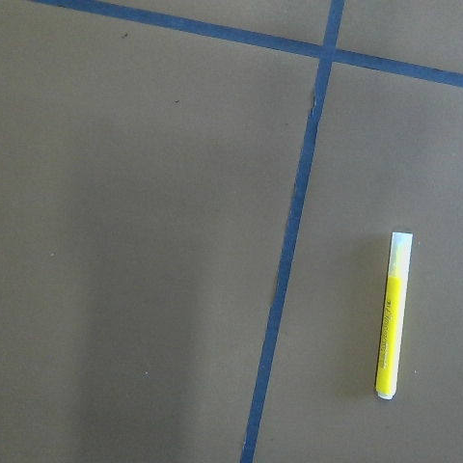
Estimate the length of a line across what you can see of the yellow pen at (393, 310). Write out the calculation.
Real span ≈ 13.3 cm
Opposite edges: (384, 398), (402, 232)
Span in pixels = √((402 − 384)² + (398 − 232)²) = 167 px
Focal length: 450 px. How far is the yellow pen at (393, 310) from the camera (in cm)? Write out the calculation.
Depth = focal length × real span ÷ span in pixels = 450 × 13.3 ÷ 167 = 35.8 cm
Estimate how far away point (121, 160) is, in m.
0.353
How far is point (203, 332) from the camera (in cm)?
35.9
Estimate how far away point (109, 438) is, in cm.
36.2
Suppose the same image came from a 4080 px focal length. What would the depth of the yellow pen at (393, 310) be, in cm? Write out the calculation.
Depth = focal length × real span ÷ span in pixels = 4080 × 13.3 ÷ 167 = 324.9 cm
